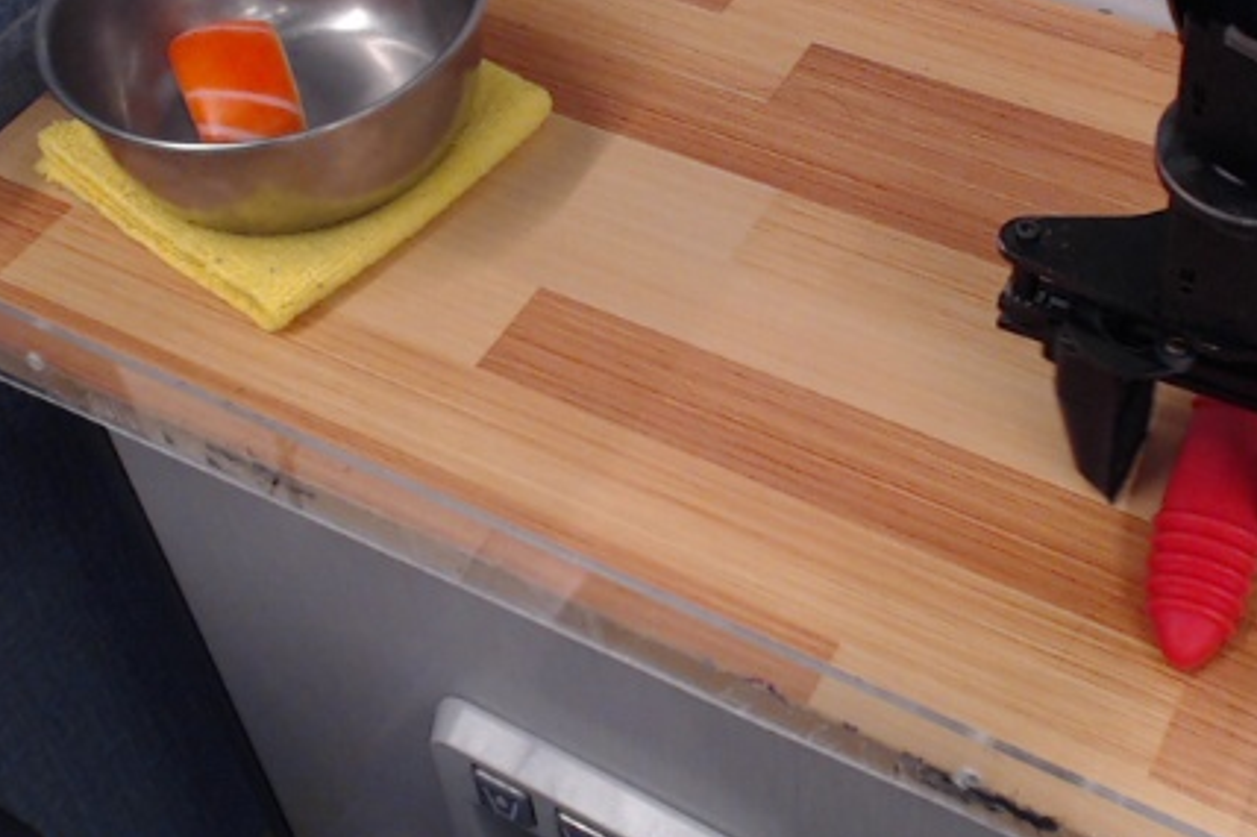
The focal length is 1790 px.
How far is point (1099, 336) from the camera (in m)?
0.39
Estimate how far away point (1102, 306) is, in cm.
37.6
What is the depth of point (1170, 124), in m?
0.34
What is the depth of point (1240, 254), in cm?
34.4
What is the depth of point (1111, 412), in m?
0.39
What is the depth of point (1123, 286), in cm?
37.5
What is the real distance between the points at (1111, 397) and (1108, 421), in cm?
0.9
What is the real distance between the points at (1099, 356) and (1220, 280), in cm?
4.0
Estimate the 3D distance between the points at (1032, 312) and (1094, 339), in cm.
1.7
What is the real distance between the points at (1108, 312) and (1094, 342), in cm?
0.7
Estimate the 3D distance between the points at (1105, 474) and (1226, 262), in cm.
8.1
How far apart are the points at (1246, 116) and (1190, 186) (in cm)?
1.9
